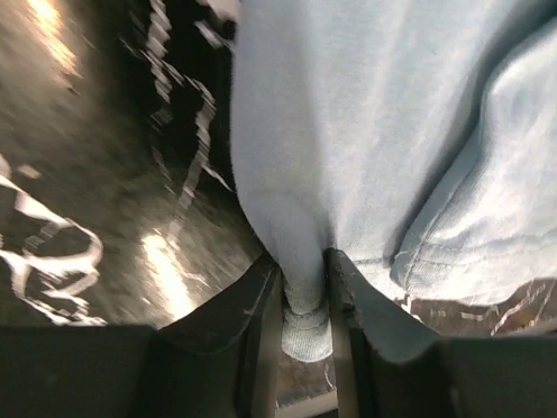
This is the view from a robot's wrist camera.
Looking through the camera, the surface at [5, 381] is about 34 mm away.
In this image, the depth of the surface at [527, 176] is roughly 151 mm.
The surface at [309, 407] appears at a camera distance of 233 mm.
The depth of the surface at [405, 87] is 121 mm.
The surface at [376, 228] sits 153 mm from the camera.
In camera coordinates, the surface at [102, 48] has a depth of 97 mm.
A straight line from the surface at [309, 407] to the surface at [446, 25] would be 198 mm long.
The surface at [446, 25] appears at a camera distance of 111 mm.
